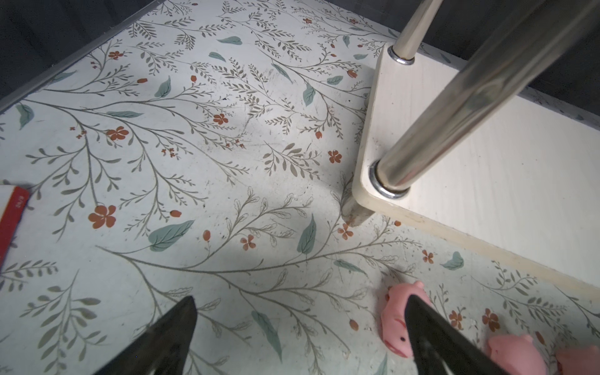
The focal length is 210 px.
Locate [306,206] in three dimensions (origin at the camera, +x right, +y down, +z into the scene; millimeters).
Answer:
(5, 17, 199)

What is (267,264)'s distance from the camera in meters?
0.168

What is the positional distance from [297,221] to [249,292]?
0.065 m

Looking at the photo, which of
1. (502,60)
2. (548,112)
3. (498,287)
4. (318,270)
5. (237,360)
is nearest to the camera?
(502,60)

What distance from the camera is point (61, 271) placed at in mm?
140

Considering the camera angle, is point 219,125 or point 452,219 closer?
point 452,219

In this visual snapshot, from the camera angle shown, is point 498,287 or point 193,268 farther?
point 498,287

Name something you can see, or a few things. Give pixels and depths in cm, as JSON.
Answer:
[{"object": "pig", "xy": [394, 319], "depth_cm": 15.0}]

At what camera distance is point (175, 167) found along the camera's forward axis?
19.0 cm

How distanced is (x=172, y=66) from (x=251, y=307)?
25.6 cm

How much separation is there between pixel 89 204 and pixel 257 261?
0.443 feet

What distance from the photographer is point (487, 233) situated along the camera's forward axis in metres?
0.145

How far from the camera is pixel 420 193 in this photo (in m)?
0.149

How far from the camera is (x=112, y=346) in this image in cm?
12.9

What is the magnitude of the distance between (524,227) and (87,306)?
306mm

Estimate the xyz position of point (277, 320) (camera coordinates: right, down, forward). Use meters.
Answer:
(-0.017, 0.091, 0.153)

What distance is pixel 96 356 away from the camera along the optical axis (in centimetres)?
12.6

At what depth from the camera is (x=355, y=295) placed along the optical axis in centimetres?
17.2
